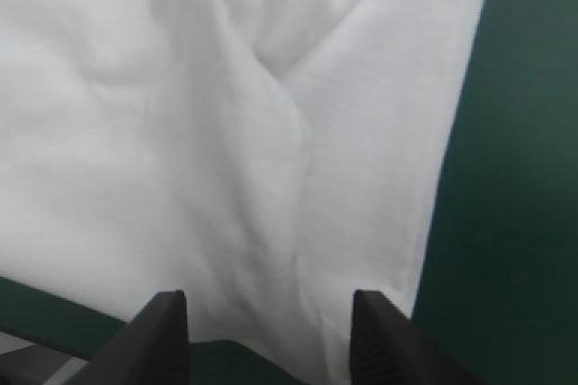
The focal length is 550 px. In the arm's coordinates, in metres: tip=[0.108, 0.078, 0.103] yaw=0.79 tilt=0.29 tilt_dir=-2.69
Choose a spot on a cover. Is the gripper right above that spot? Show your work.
Cover: at (360, 179)
Where the gripper would land: (290, 282)
Gap right in the picture: about 0.016 m
Gap up in the picture: about 0.030 m
Picture right, in the arm's axes = (cos(yaw), sin(yaw)) = (cos(0.79), sin(0.79)) = (0.704, 0.710)
Picture up, in the arm's axes = (-sin(yaw), cos(yaw)) = (-0.710, 0.704)
Move = gap right * picture right + gap up * picture up = 0.016 * (0.704, 0.710) + 0.030 * (-0.710, 0.704) = (-0.010, 0.032) m
Goal = tip + move = (0.108, 0.078) + (-0.010, 0.032) = (0.098, 0.110) m
Distance to move = sqrt((-0.010)^2 + 0.032^2) = 0.034 m
Lined up (within 0.02 m)? 0.034 >= 0.02, so no
